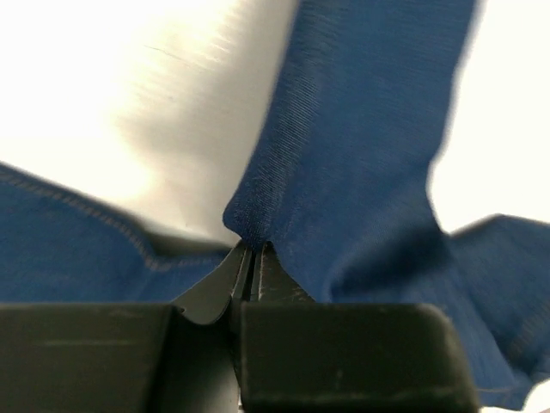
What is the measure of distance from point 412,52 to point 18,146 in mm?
207

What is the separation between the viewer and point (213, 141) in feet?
0.610

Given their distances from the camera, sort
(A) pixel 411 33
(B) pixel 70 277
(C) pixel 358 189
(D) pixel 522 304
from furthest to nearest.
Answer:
(D) pixel 522 304, (B) pixel 70 277, (C) pixel 358 189, (A) pixel 411 33

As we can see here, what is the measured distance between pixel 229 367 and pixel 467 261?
26.4cm

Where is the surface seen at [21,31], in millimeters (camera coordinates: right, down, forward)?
(-104, -75, 142)

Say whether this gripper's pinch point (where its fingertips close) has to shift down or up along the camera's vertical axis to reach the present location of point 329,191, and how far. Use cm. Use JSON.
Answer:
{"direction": "up", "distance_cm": 2.8}

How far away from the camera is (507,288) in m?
0.281

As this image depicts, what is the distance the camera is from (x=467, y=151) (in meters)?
0.210

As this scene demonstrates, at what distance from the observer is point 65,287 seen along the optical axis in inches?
9.76

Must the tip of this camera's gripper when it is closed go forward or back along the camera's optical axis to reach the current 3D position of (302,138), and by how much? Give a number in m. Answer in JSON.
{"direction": "forward", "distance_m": 0.025}

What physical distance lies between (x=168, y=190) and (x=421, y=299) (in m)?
0.214

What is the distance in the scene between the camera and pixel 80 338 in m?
0.032

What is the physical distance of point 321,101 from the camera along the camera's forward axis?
167 millimetres

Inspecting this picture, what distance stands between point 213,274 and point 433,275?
22.3 cm

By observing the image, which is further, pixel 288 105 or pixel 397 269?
pixel 397 269

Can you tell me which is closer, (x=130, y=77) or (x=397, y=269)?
(x=130, y=77)

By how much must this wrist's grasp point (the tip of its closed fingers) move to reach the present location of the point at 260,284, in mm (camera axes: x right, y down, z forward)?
(3, 4, -56)

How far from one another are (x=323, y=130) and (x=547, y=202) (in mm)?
197

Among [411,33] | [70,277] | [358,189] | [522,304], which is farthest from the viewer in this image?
[522,304]

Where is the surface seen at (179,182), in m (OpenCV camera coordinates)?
(-0.053, -0.016, 0.202)

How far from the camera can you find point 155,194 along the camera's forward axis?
20.6 cm

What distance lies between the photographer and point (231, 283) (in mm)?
94

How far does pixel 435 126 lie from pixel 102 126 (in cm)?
18.2

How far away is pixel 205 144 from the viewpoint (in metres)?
0.187

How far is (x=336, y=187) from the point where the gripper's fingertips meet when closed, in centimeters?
7.7

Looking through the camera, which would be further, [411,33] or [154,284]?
[154,284]

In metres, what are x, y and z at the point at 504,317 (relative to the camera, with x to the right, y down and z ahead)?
(0.209, 0.096, 0.296)
